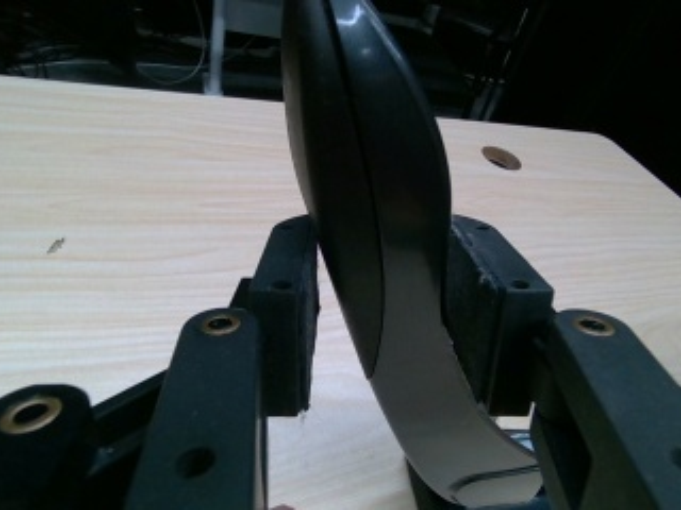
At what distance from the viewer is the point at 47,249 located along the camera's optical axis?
0.285 metres

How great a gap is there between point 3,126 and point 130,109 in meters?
0.098

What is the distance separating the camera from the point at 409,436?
133 millimetres

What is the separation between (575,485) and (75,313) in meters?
0.267

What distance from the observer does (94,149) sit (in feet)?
1.189

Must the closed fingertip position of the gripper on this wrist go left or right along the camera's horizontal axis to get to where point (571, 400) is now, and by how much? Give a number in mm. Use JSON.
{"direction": "right", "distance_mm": 21}

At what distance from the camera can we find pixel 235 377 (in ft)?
0.204

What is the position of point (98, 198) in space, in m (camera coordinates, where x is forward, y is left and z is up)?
(0.327, 0.171, 0.040)

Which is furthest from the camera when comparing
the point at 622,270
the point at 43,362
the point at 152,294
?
the point at 622,270

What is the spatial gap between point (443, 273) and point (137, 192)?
0.306m

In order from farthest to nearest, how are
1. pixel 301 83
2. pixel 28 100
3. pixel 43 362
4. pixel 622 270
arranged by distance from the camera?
pixel 622 270, pixel 28 100, pixel 43 362, pixel 301 83

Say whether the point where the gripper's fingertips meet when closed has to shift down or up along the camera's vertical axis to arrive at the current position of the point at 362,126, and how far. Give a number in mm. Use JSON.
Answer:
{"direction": "up", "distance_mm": 28}

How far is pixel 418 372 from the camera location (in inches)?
4.23

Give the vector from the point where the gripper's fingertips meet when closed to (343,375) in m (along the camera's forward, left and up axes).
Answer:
(0.163, 0.010, -0.065)

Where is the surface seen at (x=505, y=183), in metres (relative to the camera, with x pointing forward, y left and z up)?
(0.497, -0.179, 0.078)

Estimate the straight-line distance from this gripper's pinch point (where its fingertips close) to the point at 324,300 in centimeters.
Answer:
20.3

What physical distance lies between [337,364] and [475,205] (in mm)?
246

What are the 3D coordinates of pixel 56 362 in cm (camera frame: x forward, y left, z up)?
(23.8, 14.6, -5.5)

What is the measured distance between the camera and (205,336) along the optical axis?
2.75 inches

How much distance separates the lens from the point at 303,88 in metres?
0.077

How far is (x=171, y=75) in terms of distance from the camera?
1.680 meters

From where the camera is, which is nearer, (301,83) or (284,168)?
(301,83)

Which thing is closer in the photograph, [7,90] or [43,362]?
[43,362]

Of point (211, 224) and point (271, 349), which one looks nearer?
point (271, 349)

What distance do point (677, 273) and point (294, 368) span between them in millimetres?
514

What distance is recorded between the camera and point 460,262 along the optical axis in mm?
95

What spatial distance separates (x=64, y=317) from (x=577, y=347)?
0.267 metres
